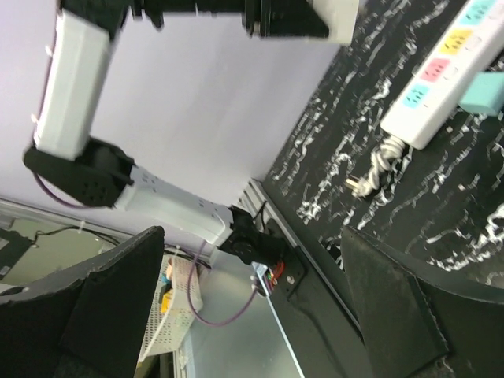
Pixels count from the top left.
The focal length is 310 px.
Q1. Need the left-right offset of the power strip at pixel (471, 42) wrt the fingertips.
A) right: 11 inches B) left: 11 inches
A1. A

Q2. Estimate the left/right move needed to align the gripper with the teal plug at pixel (483, 96).
A) right: 11 inches B) left: 11 inches
A2. A

Q3. Work out how far the power strip at pixel (471, 42) is from the camera's viewpoint.
A) 16 inches B) 28 inches
A3. A

Q4. How far in front of the end effector tip, along its axis, is the teal plug at pixel (483, 96)?
A) 20 inches B) 9 inches C) 44 inches
A4. B

